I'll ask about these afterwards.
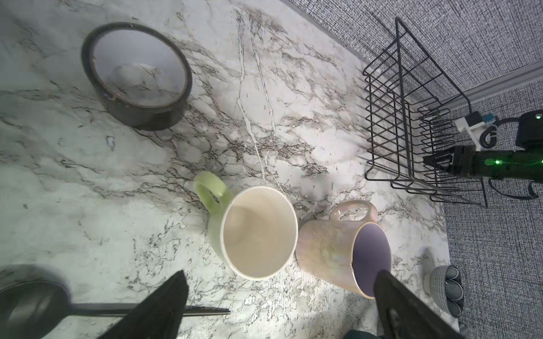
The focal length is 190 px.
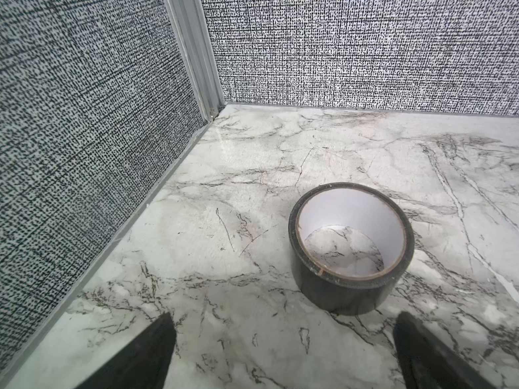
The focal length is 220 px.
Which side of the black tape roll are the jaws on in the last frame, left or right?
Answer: left
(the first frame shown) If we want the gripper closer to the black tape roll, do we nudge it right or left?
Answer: left
